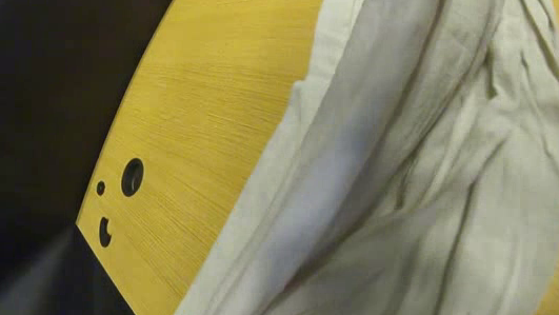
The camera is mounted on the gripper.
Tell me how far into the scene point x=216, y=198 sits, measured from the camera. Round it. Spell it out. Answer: thirteen inches
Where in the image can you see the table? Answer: x=204, y=80
